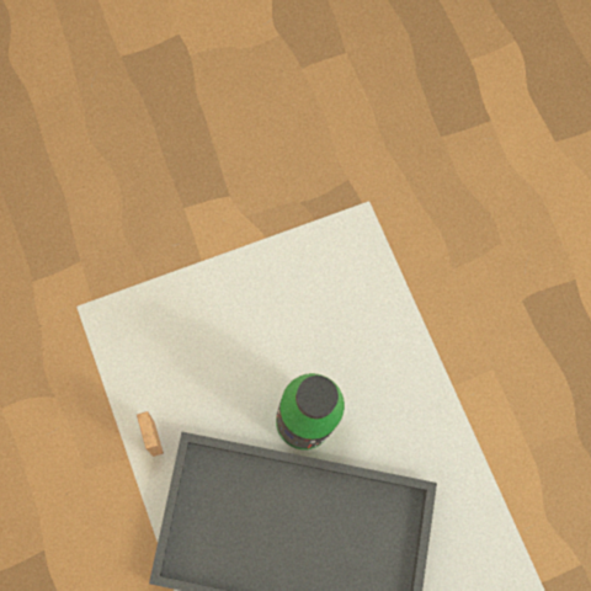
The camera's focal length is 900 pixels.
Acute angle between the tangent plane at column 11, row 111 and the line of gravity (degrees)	90°
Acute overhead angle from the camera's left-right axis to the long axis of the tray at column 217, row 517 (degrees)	10°
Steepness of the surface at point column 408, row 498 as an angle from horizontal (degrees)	0°
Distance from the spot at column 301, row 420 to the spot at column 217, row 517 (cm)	13.7 cm
